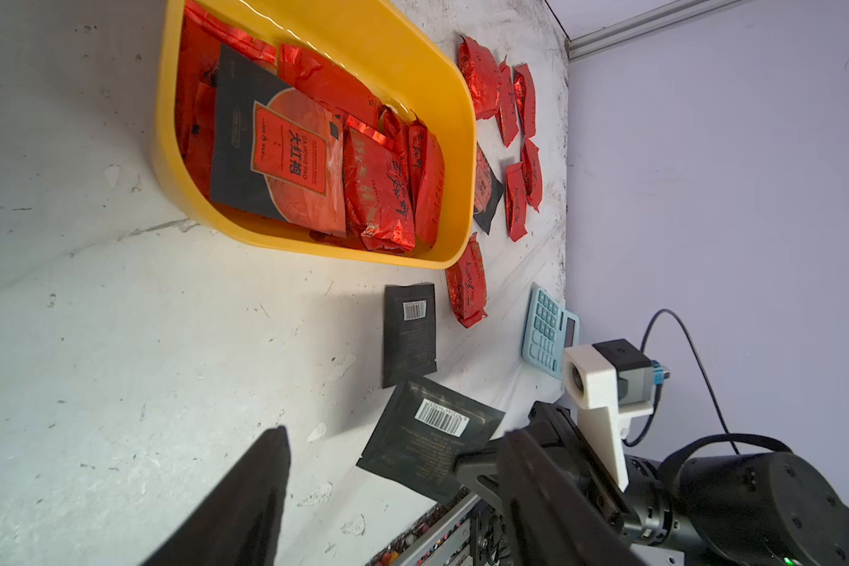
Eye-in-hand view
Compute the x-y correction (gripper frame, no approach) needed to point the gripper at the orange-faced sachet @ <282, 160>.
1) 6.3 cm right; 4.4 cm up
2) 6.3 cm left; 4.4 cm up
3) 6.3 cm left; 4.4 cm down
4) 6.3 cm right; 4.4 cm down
2
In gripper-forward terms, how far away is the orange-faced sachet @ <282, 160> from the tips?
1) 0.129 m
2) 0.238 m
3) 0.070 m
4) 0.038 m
1
